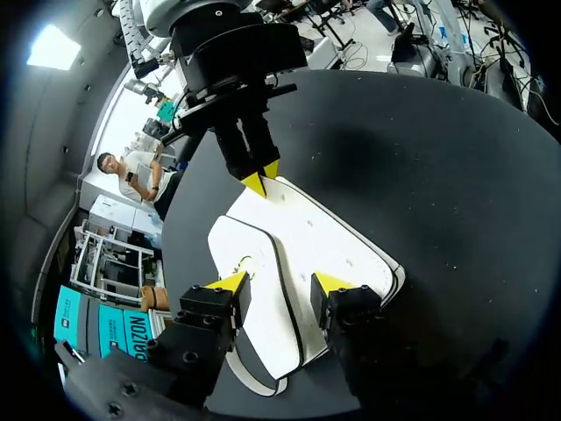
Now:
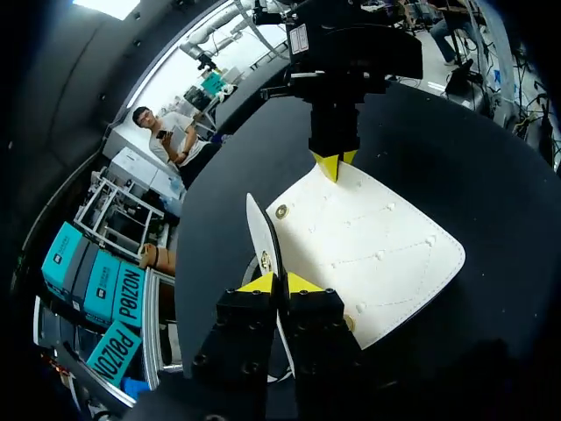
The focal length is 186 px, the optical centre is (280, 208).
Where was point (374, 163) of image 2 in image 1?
[307, 168]
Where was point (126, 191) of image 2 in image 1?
[111, 239]
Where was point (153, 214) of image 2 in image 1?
[143, 254]
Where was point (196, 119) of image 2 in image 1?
[160, 150]
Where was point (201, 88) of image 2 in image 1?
[157, 118]
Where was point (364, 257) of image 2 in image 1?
[299, 280]
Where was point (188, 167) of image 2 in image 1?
[160, 202]
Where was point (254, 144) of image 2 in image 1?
[206, 171]
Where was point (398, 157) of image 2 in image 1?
[332, 154]
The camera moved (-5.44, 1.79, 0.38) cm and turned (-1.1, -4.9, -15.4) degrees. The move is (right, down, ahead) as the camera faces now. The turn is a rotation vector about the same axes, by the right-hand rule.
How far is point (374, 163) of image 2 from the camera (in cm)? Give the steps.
Same point in image 1: (307, 168)
Lens distortion: too large to triangulate
Estimated depth ≈ 20.8 cm
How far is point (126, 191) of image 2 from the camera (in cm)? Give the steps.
Same point in image 1: (111, 239)
Lens distortion: too large to triangulate
Estimated depth ≈ 281.1 cm
